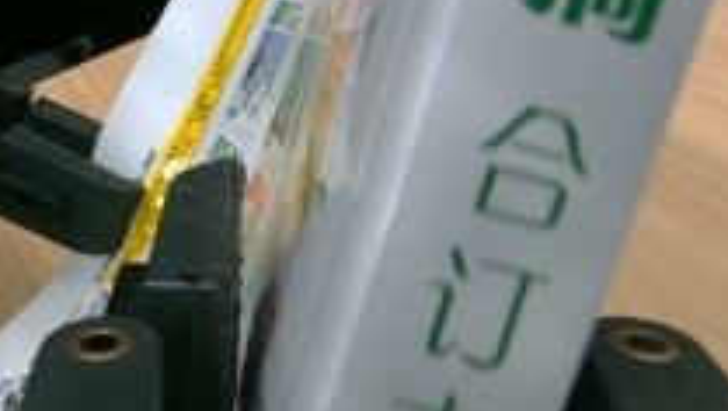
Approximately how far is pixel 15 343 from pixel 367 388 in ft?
0.632

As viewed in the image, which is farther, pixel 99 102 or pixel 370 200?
pixel 99 102

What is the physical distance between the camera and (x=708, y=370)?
0.073 m

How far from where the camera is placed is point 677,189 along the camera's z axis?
289 millimetres

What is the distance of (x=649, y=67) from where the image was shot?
0.055 m

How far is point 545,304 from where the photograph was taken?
58mm

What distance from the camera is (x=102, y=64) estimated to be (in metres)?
0.389

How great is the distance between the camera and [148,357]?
0.220ft

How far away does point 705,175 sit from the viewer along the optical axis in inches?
11.57

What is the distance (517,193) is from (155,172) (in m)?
0.165

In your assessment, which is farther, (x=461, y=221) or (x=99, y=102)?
(x=99, y=102)

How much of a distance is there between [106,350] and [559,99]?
0.046 meters

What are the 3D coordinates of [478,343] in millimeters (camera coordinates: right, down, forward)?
(8, 10, 57)

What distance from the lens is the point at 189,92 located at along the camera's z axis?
20.7cm

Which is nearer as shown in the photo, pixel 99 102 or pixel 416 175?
pixel 416 175

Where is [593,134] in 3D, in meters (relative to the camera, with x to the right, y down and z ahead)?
(0.016, -0.005, 0.056)

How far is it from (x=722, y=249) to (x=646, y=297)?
1.38 inches

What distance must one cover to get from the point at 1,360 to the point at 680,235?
8.85 inches

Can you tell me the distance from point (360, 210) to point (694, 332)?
21.7cm

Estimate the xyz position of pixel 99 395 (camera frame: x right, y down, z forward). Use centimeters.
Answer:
(-2.2, 1.6, 6.2)

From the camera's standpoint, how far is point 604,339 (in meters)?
0.076
